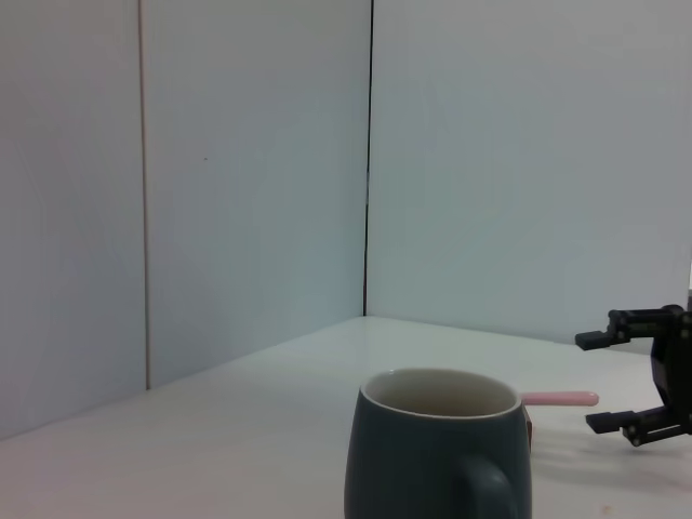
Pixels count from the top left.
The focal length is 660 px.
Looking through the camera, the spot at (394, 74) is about 34.9 in away.
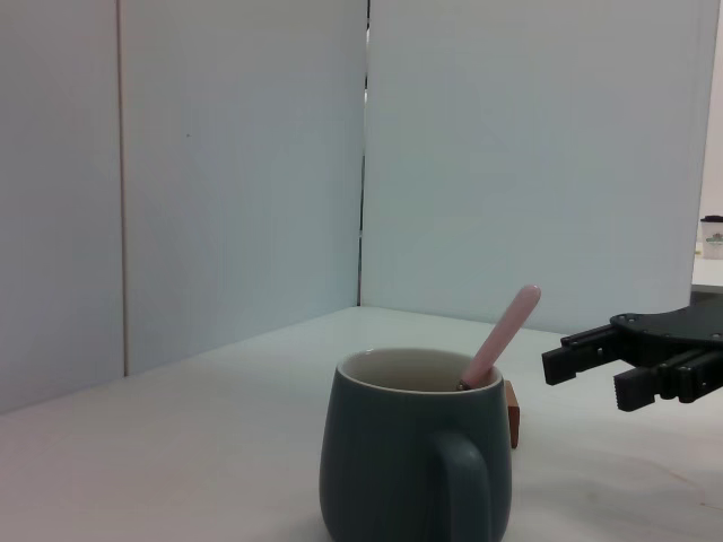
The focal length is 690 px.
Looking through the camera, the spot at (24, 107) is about 19.3 in away.
